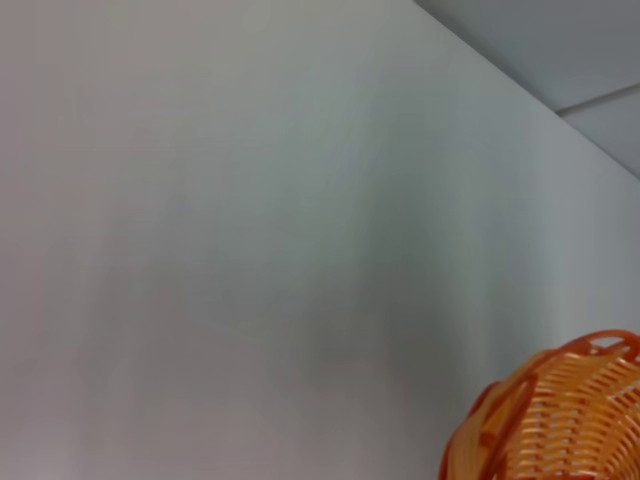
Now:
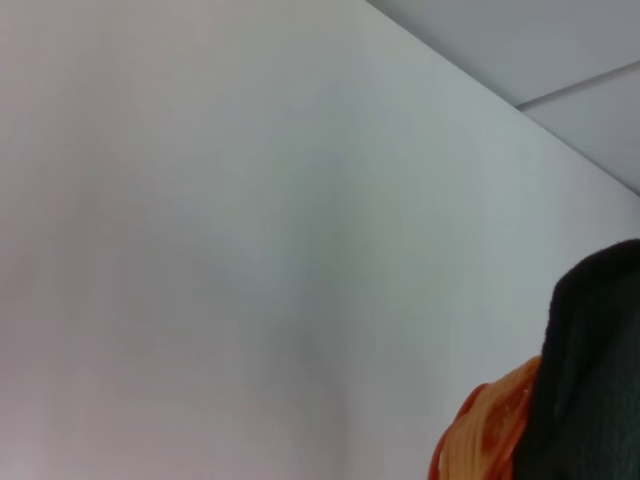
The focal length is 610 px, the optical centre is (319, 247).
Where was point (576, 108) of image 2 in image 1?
[616, 115]
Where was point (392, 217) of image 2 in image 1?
[436, 215]
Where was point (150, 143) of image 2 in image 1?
[214, 134]
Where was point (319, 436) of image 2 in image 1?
[364, 425]
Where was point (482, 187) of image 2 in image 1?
[522, 190]
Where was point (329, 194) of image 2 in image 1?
[377, 190]
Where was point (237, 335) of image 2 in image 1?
[290, 322]
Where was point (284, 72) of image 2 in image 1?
[338, 70]
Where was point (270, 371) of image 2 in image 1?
[319, 359]
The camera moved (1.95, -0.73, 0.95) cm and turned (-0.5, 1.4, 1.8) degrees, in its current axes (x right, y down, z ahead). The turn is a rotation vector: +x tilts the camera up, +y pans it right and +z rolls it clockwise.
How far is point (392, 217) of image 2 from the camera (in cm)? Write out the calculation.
Same point in image 1: (436, 215)
Lens distortion: small
Corrected for the turn = (436, 215) rotated by (0.5, -1.4, -1.8) degrees = (420, 206)
Parallax in x = 420 - 392 = 28 px
Pixels from centre = 420 - 319 = 101 px
Depth = (focal length * move right - pixels from centre * move ahead) / parallax = (610 * 1.95 - 101 * 0.95) / 28 = (1189.5 - 95.95) / 28 = 1093.55 / 28 = 39.1 cm
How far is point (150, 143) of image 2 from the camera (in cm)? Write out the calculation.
Same point in image 1: (214, 134)
Lens distortion: small
Corrected for the turn = (214, 134) rotated by (0.5, -1.4, -1.8) degrees = (195, 132)
Parallax in x = 195 - 150 = 45 px
Pixels from centre = 195 - 319 = -124 px
Depth = (focal length * move right - pixels from centre * move ahead) / parallax = (610 * 1.95 - (-124) * 0.95) / 45 = (1189.5 - (-117.8)) / 45 = 1307.3 / 45 = 29.1 cm
